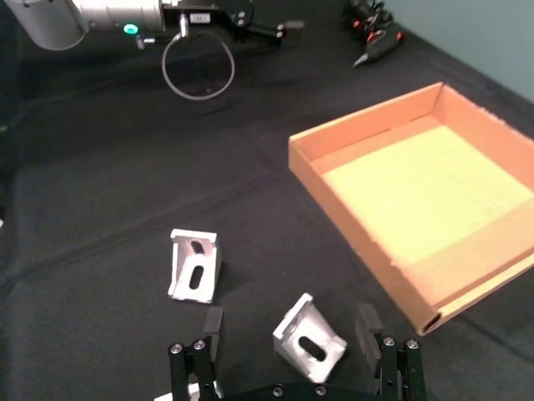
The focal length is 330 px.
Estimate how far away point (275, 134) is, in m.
0.385
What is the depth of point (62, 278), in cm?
27.6
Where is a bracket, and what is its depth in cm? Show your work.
Position in the image: (304, 338)
Edges: (292, 363), (326, 323)
Span in the image = sqrt((326 - 292)^2 + (363 - 323)^2) = 52 px
Physical span: about 3.7 cm
Distance from the camera = focal length * physical span / span in the image = 330 * 3.7 / 52 = 23.5 cm
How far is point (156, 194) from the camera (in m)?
0.332
